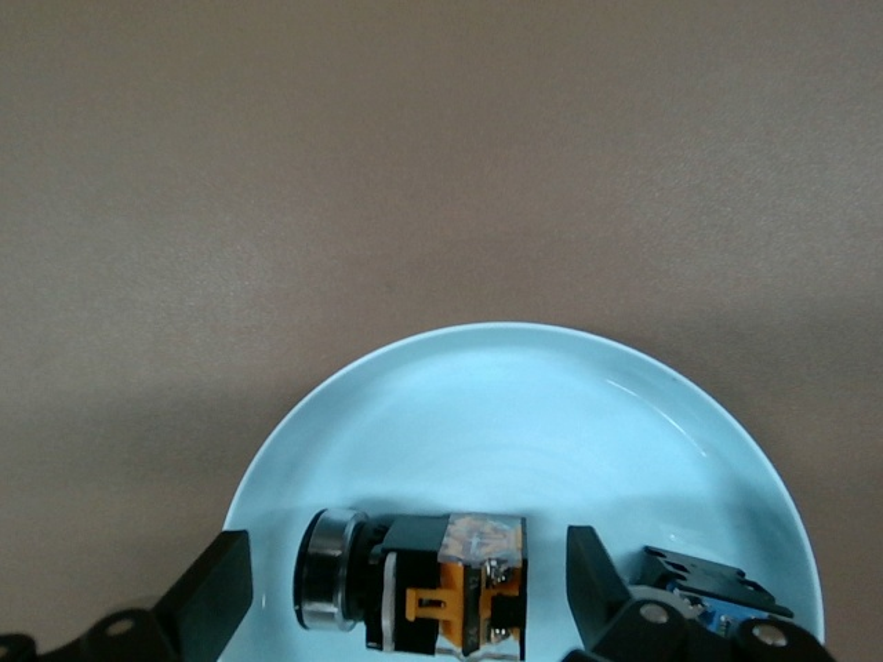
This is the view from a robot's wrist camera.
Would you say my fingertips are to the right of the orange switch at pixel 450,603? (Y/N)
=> N
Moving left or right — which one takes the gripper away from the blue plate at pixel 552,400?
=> left
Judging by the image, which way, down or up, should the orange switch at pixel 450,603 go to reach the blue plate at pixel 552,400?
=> up
